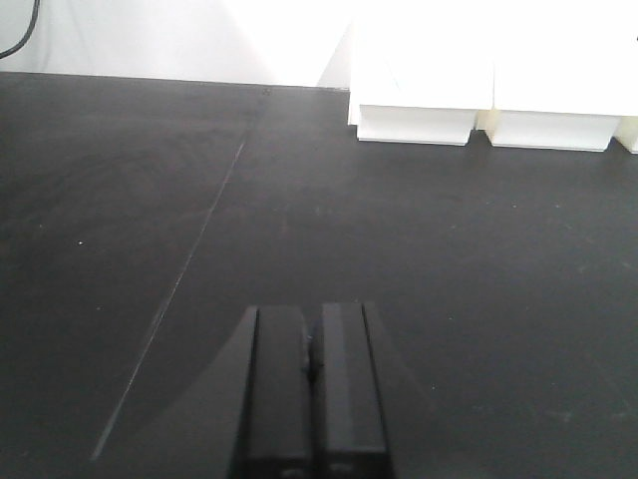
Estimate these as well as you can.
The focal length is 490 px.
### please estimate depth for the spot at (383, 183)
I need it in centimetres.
50.2

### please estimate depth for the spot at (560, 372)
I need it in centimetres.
30.5

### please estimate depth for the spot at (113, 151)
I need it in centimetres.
55.2

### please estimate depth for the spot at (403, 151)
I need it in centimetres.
56.8

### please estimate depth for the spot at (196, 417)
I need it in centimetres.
7.4

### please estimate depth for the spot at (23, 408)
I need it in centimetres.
27.3

